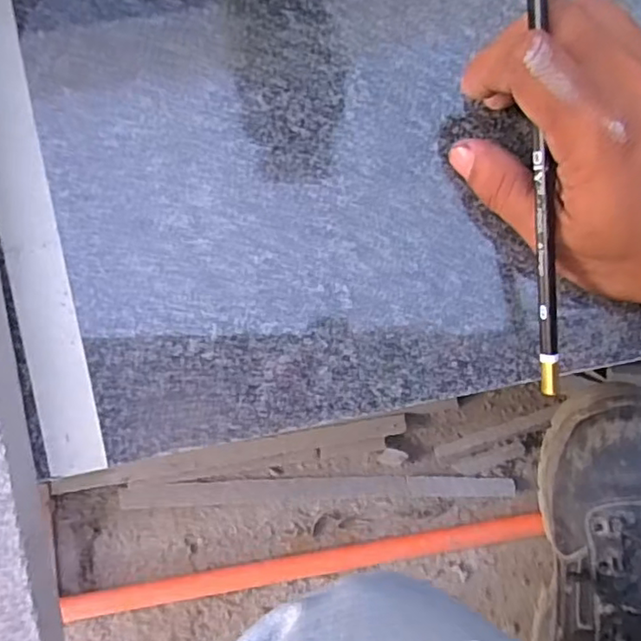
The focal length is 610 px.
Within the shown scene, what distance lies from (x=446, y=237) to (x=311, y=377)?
86mm

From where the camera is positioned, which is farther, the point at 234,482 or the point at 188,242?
the point at 234,482

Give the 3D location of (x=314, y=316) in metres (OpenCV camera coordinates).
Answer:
(-0.003, -0.001, 0.269)

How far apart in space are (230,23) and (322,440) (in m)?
0.342

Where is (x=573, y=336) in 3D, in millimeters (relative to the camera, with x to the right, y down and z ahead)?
(113, 7, 265)

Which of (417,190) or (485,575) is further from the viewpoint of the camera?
(485,575)

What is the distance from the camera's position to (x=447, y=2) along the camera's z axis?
0.276 m

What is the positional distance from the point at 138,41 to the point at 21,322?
13.2 cm

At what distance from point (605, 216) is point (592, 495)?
29.9cm

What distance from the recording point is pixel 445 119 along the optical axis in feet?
0.896

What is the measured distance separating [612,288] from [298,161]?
0.473 ft

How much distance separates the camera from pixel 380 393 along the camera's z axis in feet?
0.871

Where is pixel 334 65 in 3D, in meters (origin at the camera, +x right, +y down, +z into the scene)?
(0.007, -0.112, 0.276)

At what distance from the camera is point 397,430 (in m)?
0.523

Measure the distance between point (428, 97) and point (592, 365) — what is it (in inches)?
5.52

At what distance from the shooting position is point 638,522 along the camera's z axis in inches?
17.22

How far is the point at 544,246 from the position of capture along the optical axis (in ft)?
0.778

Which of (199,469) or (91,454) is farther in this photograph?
(199,469)

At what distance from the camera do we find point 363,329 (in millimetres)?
268

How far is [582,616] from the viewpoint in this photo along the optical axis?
0.429 metres

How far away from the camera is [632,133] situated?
0.686ft
